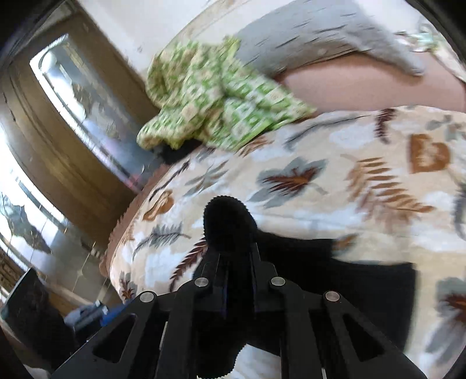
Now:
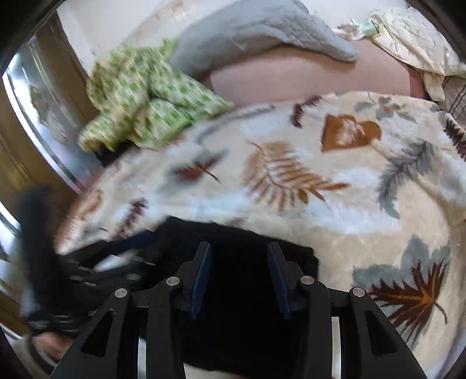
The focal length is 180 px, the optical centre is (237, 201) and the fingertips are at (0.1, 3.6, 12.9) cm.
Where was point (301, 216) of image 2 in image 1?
[405, 236]
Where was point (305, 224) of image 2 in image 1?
[408, 242]
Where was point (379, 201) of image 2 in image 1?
[454, 224]
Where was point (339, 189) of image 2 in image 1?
[427, 211]
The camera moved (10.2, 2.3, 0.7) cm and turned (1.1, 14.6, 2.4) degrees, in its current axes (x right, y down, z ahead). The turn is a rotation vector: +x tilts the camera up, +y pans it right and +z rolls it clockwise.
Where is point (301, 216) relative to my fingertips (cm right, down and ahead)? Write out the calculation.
In image 1: (405, 236)
Lens distortion: too large to triangulate
Estimated depth ≈ 19.2 cm
Right of the camera ≈ 7.2 cm
Down from the camera ≈ 1.7 cm
Offset = (right, down, depth) - fingertips = (7.2, 1.7, 19.2) - (0.1, 3.6, 12.9) = (7.1, -1.9, 6.3) cm
Between the fingers? no
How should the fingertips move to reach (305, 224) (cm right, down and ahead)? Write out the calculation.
In image 1: (408, 242)
Lens distortion: too large to triangulate
Estimated depth ≈ 18.5 cm
Right of the camera ≈ 7.4 cm
Down from the camera ≈ 2.5 cm
Offset = (right, down, depth) - fingertips = (7.4, 2.5, 18.5) - (0.1, 3.6, 12.9) = (7.3, -1.1, 5.6) cm
Between the fingers? no
